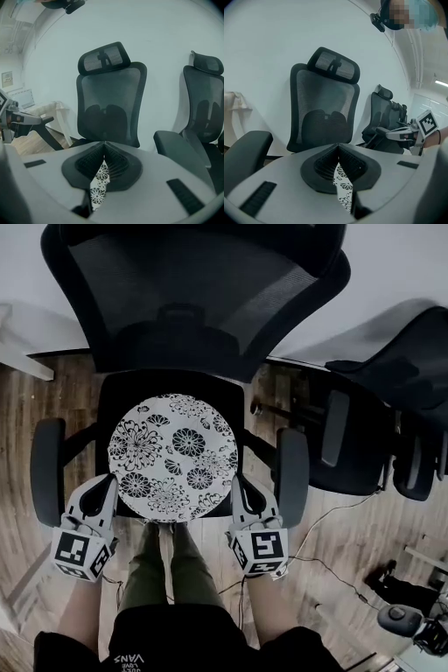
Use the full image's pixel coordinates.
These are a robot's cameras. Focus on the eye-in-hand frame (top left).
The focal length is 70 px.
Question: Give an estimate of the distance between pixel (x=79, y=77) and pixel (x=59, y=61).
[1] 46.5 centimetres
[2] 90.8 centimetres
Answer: [1]

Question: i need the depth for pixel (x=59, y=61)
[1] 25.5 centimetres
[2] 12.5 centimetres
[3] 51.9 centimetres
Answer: [3]

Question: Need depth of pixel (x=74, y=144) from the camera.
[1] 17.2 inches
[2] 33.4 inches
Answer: [1]

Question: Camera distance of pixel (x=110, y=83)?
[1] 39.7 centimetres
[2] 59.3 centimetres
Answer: [1]

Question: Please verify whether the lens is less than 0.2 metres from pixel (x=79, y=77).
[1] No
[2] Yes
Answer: [1]

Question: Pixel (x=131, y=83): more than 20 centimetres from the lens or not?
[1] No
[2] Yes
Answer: [2]

